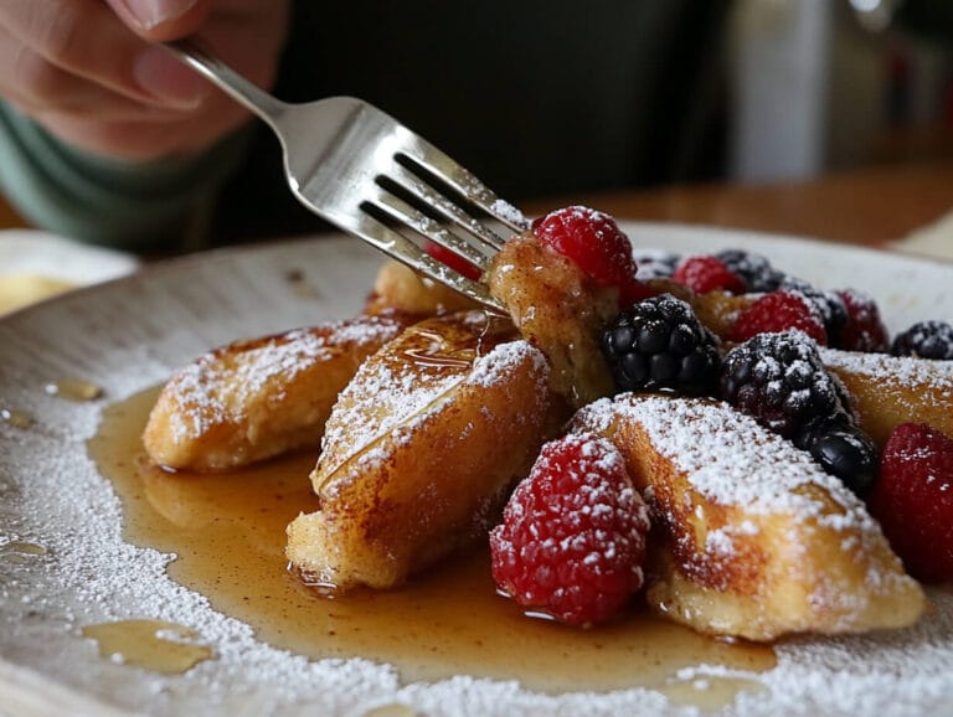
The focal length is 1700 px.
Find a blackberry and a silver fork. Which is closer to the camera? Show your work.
Blackberry: at (781, 382), depth ≈ 26.8 cm
Silver fork: at (376, 179), depth ≈ 31.5 cm
Depths: 26.8 < 31.5
Closer: blackberry
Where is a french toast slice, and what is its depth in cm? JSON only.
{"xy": [750, 526], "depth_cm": 24.3}
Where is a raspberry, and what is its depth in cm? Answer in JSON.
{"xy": [572, 532], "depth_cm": 25.0}
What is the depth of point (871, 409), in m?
0.280
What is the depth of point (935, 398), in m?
0.278
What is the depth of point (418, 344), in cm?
29.2
